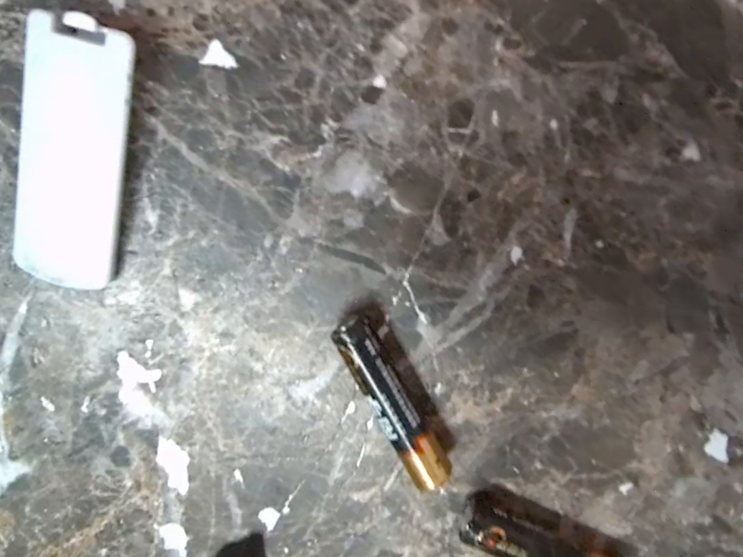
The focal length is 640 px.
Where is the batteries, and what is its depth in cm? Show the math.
Pixel: (392, 401)
Opposite edges: (348, 314), (444, 488)
Apparent span = √((444 − 348)² + (488 − 314)²) = 199 px
Real span ≈ 4.6 cm
Distance from the camera = focal length × real span / apparent span = 640 × 4.6 / 199 = 14.8 cm
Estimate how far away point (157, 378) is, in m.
0.167
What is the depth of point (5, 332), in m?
0.168
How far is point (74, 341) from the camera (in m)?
0.167
